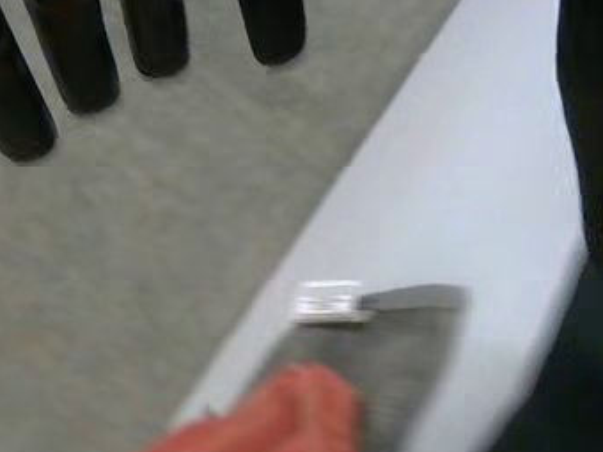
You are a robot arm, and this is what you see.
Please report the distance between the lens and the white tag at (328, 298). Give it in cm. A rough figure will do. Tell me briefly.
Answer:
Somewhere near 41 centimetres.
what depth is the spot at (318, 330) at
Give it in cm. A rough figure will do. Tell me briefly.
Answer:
Approximately 41 centimetres.
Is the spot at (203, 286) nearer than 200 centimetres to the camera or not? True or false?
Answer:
true
